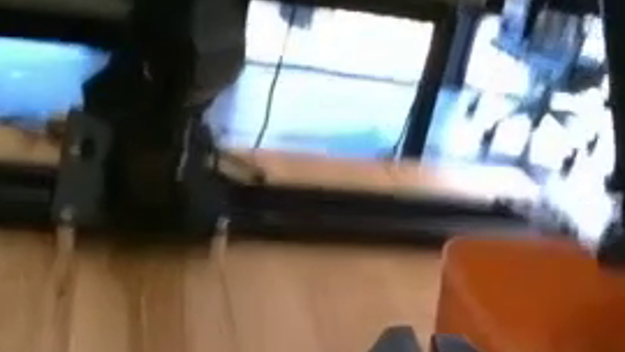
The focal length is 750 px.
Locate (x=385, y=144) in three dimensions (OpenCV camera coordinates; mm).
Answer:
(297, -121, 3005)

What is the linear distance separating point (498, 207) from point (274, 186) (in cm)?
21.6

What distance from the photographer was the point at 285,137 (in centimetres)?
287.9

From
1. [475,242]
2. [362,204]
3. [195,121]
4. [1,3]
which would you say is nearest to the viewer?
[475,242]

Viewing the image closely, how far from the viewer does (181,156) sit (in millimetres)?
551

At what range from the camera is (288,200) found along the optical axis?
63.3cm

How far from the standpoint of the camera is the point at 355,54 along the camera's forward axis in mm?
3489

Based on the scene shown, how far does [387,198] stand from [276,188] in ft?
0.341

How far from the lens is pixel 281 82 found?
135.46 inches

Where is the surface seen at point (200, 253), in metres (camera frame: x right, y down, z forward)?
(-0.082, 0.058, 0.560)

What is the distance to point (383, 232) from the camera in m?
0.622

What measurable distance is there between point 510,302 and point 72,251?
11.99 inches

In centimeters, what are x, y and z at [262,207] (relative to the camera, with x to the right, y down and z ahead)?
(-3.9, 2.6, 61.2)

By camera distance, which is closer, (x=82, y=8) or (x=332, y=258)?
(x=332, y=258)

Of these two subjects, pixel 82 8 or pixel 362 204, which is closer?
pixel 362 204

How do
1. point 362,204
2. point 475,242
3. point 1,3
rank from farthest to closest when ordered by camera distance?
1. point 1,3
2. point 362,204
3. point 475,242

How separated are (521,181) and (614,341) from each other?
275 millimetres

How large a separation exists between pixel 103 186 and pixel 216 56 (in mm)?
139

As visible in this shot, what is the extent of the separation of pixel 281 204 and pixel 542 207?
0.270 m

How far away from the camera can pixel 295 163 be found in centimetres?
71.2

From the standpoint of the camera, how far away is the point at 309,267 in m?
0.571

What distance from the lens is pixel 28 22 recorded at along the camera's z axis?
0.858 metres

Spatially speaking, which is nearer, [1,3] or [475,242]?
[475,242]
